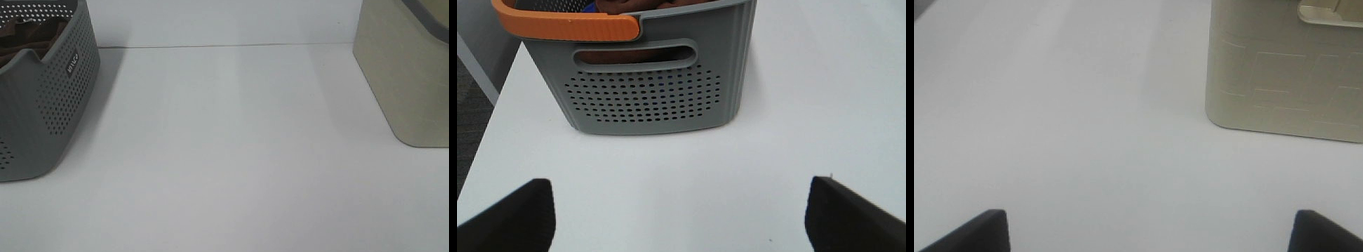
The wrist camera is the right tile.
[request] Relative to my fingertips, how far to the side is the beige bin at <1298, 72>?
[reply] 0.156 m to the right.
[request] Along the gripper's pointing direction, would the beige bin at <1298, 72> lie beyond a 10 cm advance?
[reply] Yep.
